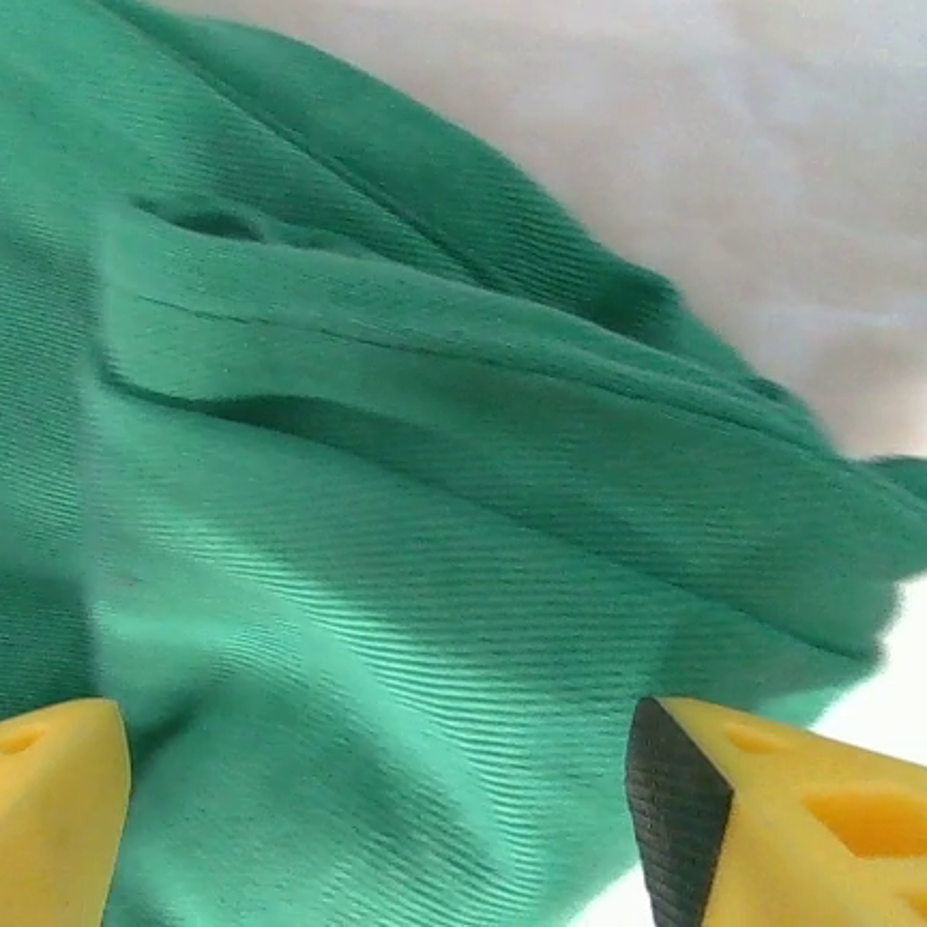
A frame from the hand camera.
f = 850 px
[INFO] sideways move to the long pants @ (400,520): 0.1 inches to the right.
[INFO] the long pants @ (400,520) observed depth: 4.6 inches.
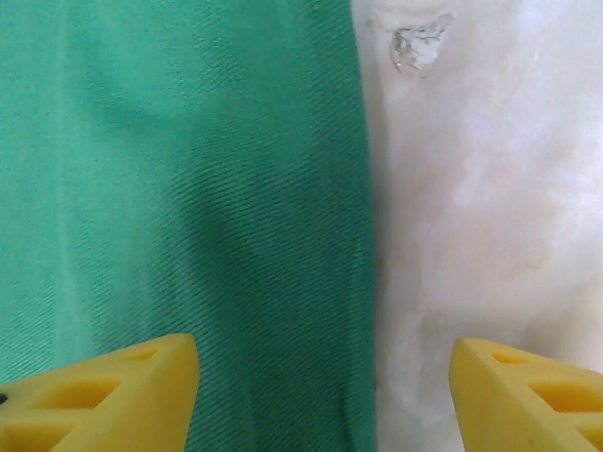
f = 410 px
[INFO] sideways move to the pants @ (185,186): 1.6 inches to the left.
[INFO] the pants @ (185,186) observed depth: 4.5 inches.
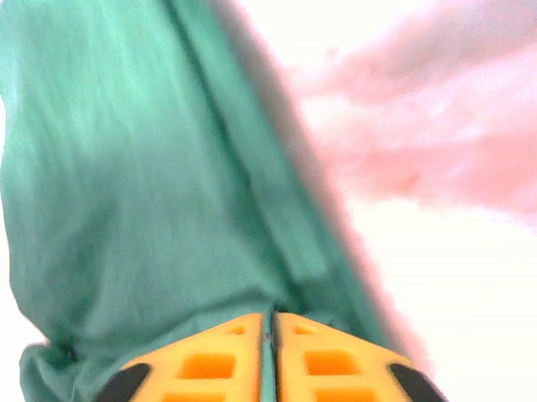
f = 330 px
[INFO] sideways move to the pants @ (127,210): 3.7 inches to the left.
[INFO] the pants @ (127,210) observed depth: 8.5 inches.
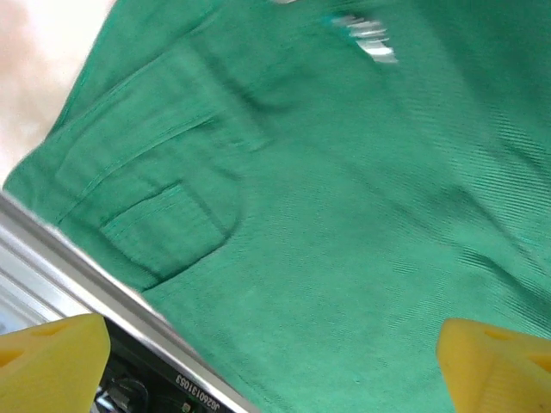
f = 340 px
[INFO] sideways move to the back pocket @ (164,224): 2.4 inches to the left.
[INFO] the back pocket @ (164,224) observed depth: 7.4 inches.
